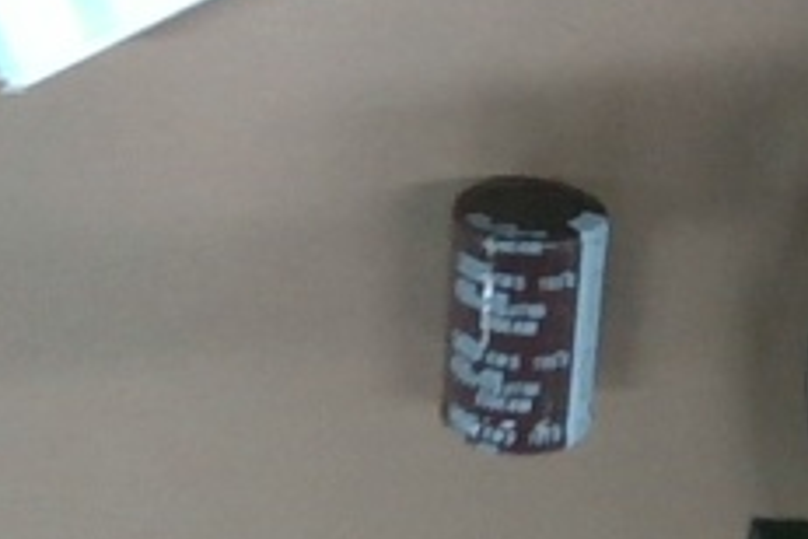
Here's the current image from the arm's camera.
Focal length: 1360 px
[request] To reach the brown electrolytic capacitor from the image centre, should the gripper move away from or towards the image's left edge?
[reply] Away from.
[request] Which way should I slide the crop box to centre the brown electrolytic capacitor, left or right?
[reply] Right.
